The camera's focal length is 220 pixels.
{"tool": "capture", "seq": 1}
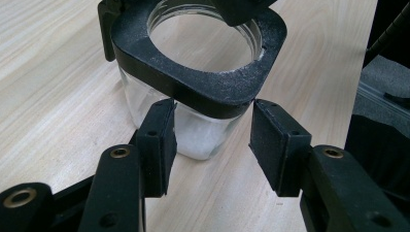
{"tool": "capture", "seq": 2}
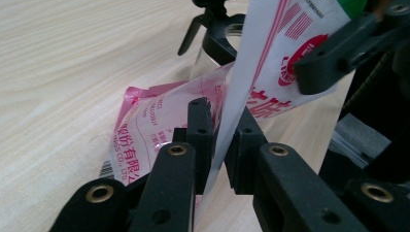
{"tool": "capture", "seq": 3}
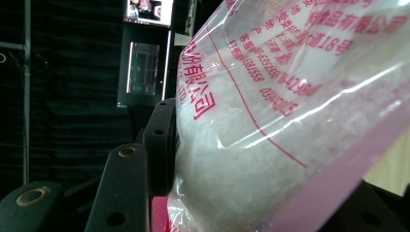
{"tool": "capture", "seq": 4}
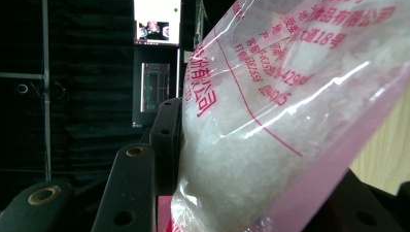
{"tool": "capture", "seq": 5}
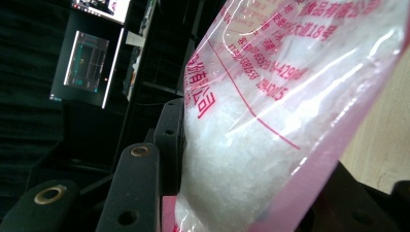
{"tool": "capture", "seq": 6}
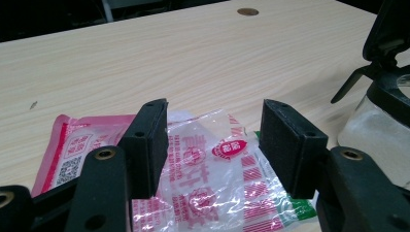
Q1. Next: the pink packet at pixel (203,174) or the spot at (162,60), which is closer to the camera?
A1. The pink packet at pixel (203,174)

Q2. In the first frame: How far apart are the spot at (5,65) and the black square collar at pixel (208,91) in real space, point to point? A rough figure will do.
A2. 180 millimeters

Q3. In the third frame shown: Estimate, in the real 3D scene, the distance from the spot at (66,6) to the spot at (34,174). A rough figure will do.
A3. 1618 millimeters

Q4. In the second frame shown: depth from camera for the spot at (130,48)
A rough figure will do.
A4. 261 millimeters

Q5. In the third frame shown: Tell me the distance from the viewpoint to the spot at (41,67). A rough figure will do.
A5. 1958 millimeters

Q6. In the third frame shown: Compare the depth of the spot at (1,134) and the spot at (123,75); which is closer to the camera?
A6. The spot at (123,75)

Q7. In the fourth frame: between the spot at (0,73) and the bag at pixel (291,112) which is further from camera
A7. The spot at (0,73)

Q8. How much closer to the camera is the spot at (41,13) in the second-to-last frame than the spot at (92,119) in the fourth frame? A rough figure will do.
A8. 417 millimeters

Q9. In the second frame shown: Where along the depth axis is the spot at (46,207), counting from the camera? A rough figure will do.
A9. 147 millimeters

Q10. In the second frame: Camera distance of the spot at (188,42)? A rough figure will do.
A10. 235 millimeters

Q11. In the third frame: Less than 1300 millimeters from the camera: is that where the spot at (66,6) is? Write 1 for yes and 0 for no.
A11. 0

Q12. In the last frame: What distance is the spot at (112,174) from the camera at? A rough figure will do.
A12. 63 millimeters

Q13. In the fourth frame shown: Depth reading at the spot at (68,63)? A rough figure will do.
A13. 2026 millimeters

